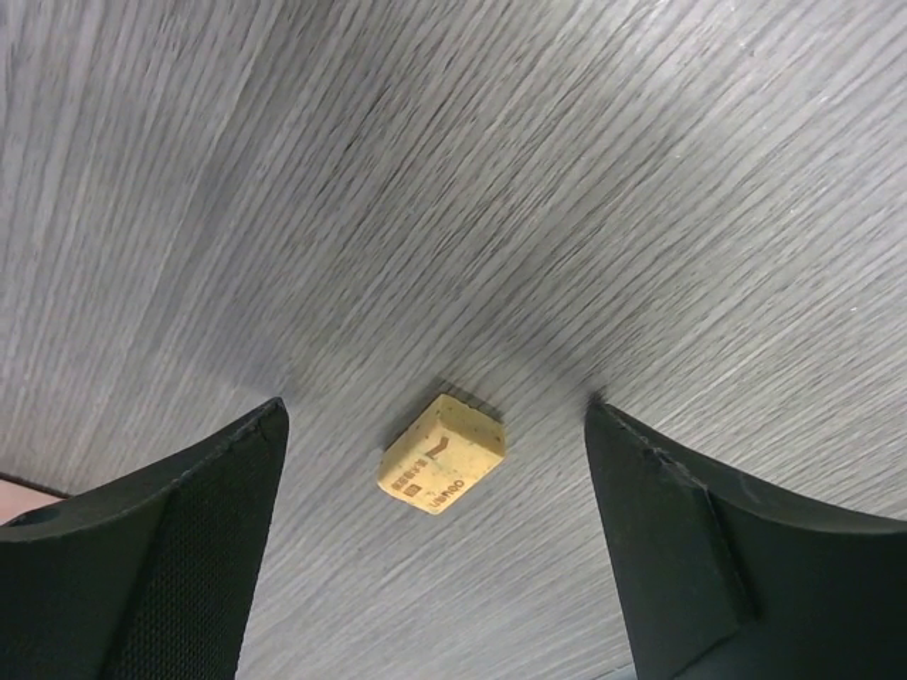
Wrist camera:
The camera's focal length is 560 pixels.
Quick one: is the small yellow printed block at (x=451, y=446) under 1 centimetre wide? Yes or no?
No
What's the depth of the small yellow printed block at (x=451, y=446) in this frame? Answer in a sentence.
The distance from the camera to the small yellow printed block at (x=451, y=446) is 14.4 centimetres.
